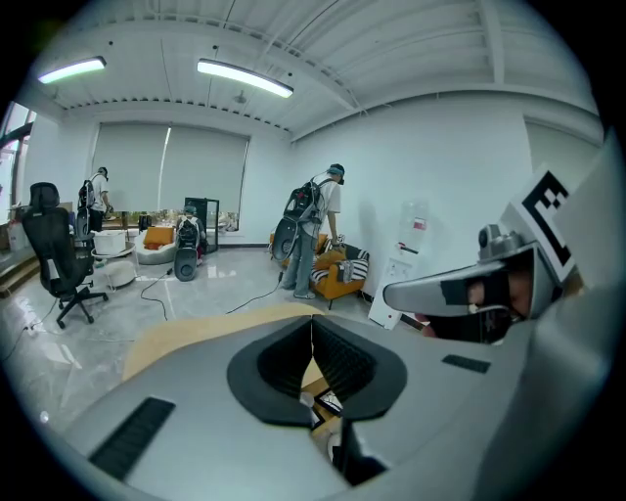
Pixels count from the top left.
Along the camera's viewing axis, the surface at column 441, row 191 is 117 centimetres out.
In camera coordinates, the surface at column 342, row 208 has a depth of 223 centimetres.
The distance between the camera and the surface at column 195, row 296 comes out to 133 centimetres.
